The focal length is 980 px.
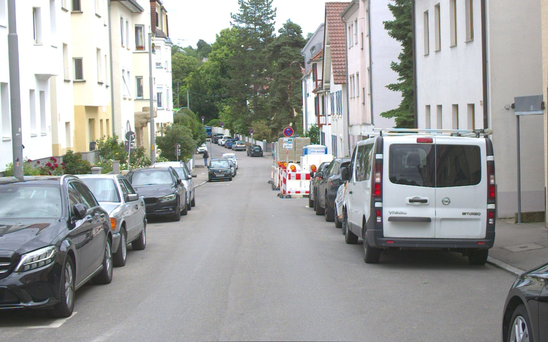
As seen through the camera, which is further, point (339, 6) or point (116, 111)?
point (339, 6)

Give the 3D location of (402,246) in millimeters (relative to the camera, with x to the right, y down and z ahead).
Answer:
(1881, 1125, 14069)

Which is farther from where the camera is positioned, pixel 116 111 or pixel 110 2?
pixel 116 111

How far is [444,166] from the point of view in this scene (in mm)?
14163

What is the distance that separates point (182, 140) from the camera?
70825 mm

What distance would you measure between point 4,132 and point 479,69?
12.6m

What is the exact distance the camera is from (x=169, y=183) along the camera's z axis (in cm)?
2641

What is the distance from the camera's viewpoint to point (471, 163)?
14236 mm

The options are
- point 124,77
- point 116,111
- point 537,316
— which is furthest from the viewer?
point 124,77

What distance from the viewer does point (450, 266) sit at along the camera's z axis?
14.8 m

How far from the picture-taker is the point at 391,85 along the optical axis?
45981 mm

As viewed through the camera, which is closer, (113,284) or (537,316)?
(537,316)

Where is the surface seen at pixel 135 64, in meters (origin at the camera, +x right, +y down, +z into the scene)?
(-8.37, -6.28, 59.96)

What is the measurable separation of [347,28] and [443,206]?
5177 cm

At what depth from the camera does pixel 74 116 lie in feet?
142

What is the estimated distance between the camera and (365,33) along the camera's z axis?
53051 mm

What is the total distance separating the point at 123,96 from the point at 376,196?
145 feet

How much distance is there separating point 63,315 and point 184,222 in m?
15.5

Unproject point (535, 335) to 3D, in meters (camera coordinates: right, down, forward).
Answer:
(1.71, 1.09, 6.37)

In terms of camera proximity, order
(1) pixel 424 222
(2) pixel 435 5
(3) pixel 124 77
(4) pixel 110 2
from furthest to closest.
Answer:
(3) pixel 124 77 → (4) pixel 110 2 → (2) pixel 435 5 → (1) pixel 424 222

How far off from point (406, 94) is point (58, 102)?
56.0ft

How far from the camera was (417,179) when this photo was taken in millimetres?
14196

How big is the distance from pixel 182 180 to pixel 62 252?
17.1 meters
